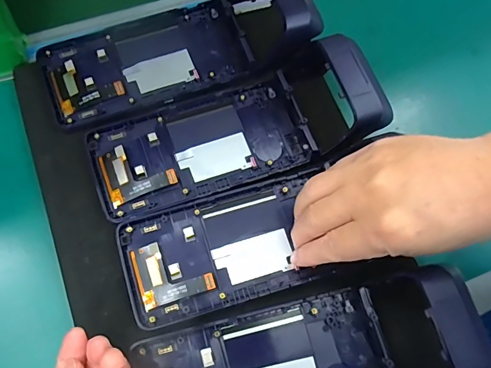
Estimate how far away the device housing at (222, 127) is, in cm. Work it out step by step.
Opposite edges: (98, 193), (376, 78)
Actual size ≈ 22.2 cm
Size in pixels = √((376 - 98)² + (193 - 78)²) = 301 px
Focal length ≈ 400 px
Depth = focal length · actual size / size in pixels = 400 · 22.2 / 301 = 29.5 cm
